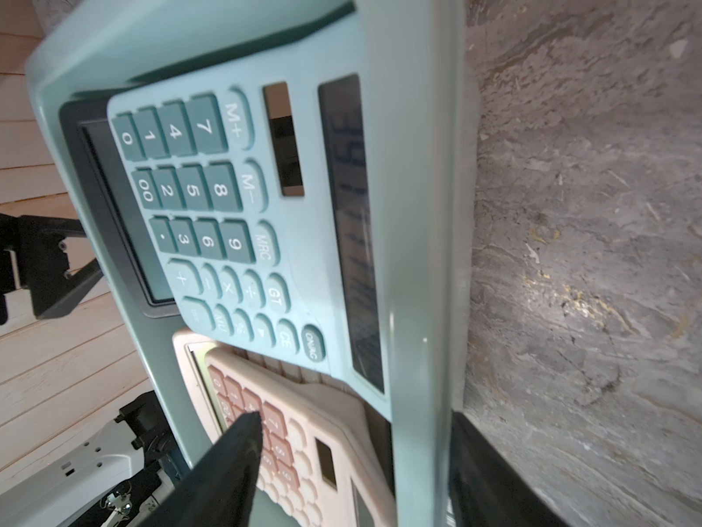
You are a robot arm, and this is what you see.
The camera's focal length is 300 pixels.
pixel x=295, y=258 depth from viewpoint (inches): 4.7
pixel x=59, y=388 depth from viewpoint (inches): 23.1
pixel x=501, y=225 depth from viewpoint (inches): 7.2
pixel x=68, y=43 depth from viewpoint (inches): 4.6
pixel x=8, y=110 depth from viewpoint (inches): 19.3
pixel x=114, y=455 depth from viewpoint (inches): 14.9
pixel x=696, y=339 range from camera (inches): 5.8
